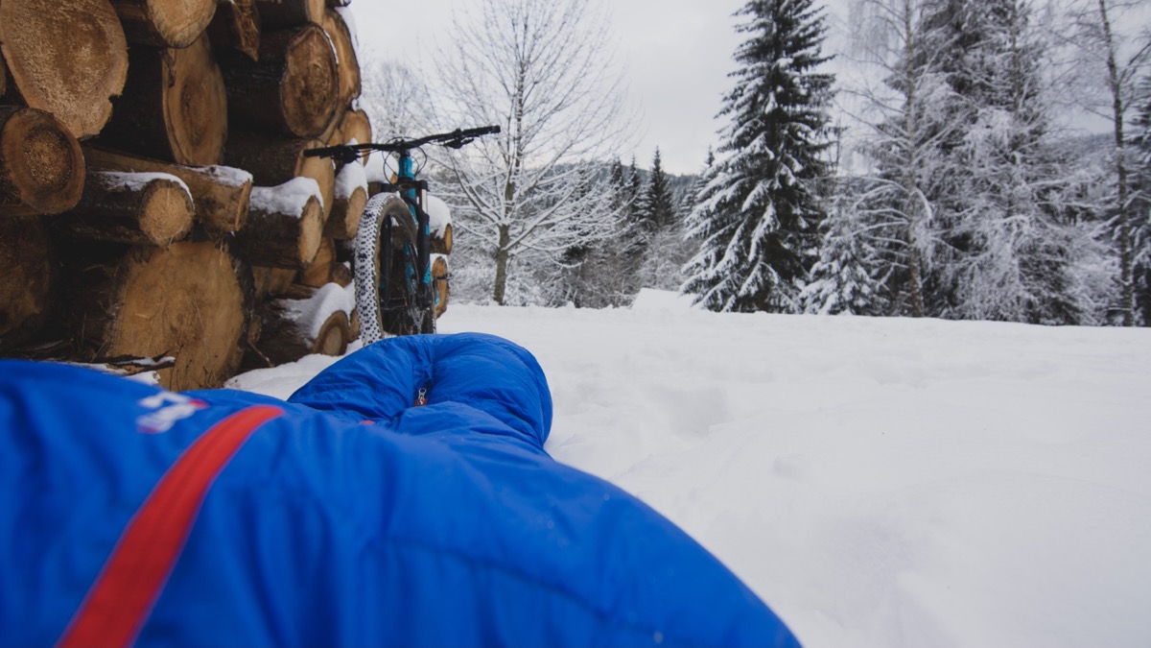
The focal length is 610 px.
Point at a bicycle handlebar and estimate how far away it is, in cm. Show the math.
Pixel: (403, 144)
Opposite edges: (304, 156), (497, 131)
Size in the image = sqrt((497 - 304)^2 + (156 - 131)^2) = 195 px
True size: about 76.5 cm
Depth = focal length * true size / size in the image = 610 * 76.5 / 195 = 239.3 cm
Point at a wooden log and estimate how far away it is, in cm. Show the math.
Pixel: (163, 308)
Opposite edges: (64, 290), (246, 324)
Size in the image = sqrt((246 - 64)^2 + (324 - 290)^2) = 185 px
True size: about 51.1 cm
Depth = focal length * true size / size in the image = 610 * 51.1 / 185 = 168.5 cm
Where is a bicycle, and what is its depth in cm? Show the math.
Pixel: (396, 241)
Opposite edges: (387, 336), (405, 139)
Size in the image = sqrt((405 - 387)^2 + (336 - 139)^2) = 198 px
True size: about 81.7 cm
Depth = focal length * true size / size in the image = 610 * 81.7 / 198 = 251.7 cm
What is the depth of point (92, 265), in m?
1.477
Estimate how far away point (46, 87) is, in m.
1.216
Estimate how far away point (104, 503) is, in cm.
64.1
